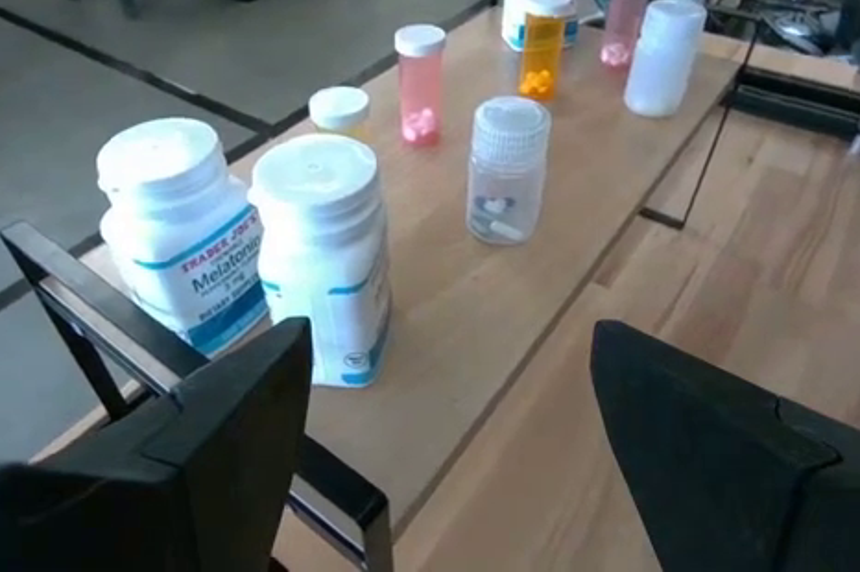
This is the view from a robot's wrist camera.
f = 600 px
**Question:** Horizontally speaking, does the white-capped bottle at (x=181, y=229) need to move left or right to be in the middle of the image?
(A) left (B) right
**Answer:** (B)

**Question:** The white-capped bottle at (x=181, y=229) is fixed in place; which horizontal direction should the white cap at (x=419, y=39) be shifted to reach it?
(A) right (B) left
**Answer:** (B)

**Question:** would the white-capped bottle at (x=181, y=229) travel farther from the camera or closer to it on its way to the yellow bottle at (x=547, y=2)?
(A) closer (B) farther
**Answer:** (B)

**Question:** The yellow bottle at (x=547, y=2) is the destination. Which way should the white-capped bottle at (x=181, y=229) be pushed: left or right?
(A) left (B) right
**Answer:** (B)

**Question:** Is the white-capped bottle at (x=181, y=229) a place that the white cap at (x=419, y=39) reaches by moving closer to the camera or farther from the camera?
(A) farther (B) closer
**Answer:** (B)

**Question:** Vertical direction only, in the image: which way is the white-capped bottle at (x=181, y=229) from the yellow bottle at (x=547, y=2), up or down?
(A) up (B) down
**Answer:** (B)

